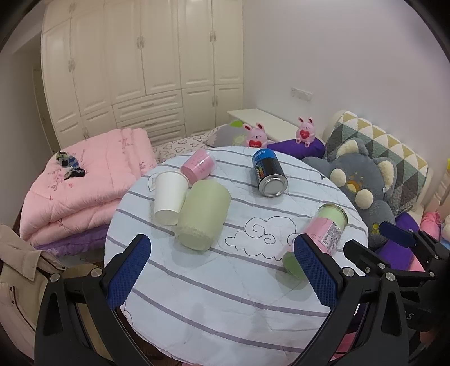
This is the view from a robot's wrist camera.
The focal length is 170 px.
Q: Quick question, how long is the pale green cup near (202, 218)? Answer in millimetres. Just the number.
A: 120
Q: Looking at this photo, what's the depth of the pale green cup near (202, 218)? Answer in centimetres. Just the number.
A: 25.5
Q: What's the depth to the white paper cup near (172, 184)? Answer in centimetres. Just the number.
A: 31.4
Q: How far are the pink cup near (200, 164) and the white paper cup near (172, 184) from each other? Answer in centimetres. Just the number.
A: 9.8
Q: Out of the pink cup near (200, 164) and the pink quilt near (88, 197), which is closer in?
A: pink cup
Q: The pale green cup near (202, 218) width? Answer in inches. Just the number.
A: 2.8
